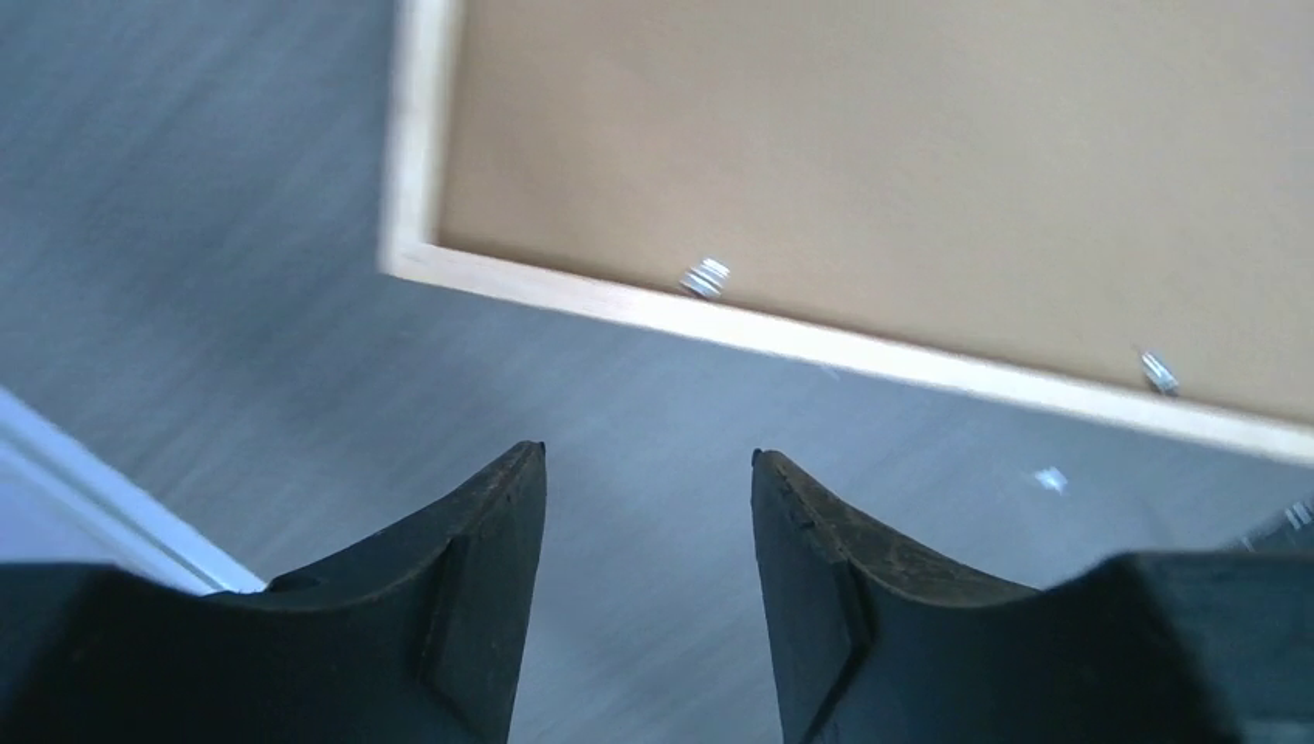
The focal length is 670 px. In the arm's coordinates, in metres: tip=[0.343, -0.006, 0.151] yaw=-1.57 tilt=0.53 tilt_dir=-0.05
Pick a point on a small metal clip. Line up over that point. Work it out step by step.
Small metal clip: pixel (704, 278)
Where the gripper would land: (640, 311)
Error right in the picture ≈ 0.026 m
Error up in the picture ≈ 0.012 m
Picture right, in the arm's axes = (cos(yaw), sin(yaw)) = (cos(-1.57), sin(-1.57)) = (0.001, -1.000)
Picture up, in the arm's axes = (-sin(yaw), cos(yaw)) = (1.000, 0.001)
Move = error right * picture right + error up * picture up = 0.026 * (0.001, -1.000) + 0.012 * (1.000, 0.001) = (0.012, -0.026) m
Goal = tip + move = (0.343, -0.006) + (0.012, -0.026) = (0.355, -0.032) m
Length of the move = sqrt(0.012^2 + (-0.026)^2) = 0.029 m
Lined up already (within 0.02 m)? 0.029 >= 0.02, so no
